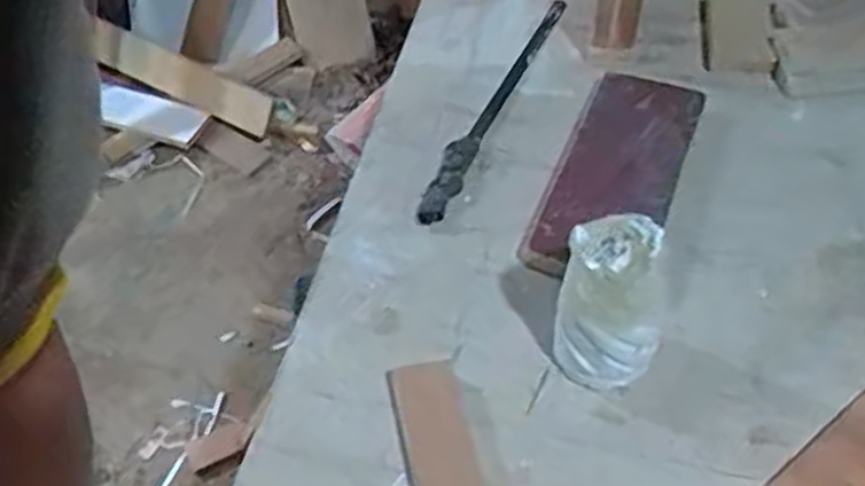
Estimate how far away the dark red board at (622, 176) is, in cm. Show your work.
Edges: (648, 79), (557, 278)
Physical size ≈ 16.7 cm
Size in pixels = sqrt((648 - 557)^2 + (278 - 79)^2) = 219 px
Focal length ≈ 870 px
Depth = focal length * physical size / size in pixels = 870 * 16.7 / 219 = 66.3 cm
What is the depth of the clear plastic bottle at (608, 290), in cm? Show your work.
Edges: (622, 214), (600, 389)
Physical size ≈ 10.8 cm
Size in pixels = sqrt((622 - 600)^2 + (389 - 214)^2) = 176 px
Depth = focal length * physical size / size in pixels = 870 * 10.8 / 176 = 53.4 cm
